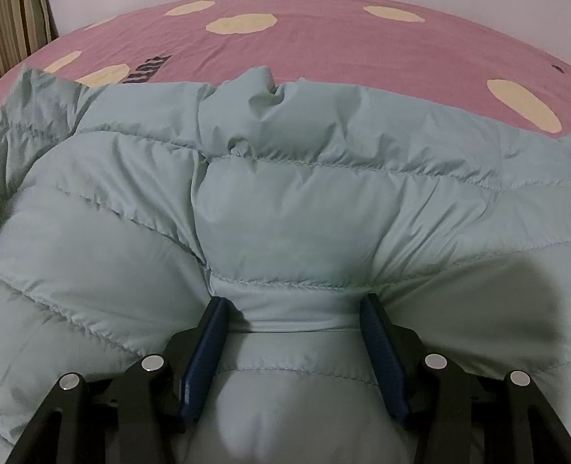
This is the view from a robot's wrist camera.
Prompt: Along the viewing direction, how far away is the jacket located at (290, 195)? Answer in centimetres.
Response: ~12.4 cm.

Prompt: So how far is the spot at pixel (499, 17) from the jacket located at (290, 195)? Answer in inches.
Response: ~27.2 in.

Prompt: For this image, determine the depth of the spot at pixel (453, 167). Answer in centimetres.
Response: ~13.2 cm.

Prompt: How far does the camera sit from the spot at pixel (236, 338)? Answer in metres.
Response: ~0.108 m.

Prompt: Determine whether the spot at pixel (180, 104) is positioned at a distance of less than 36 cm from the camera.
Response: Yes.

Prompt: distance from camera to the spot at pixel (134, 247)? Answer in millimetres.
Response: ~118 mm.

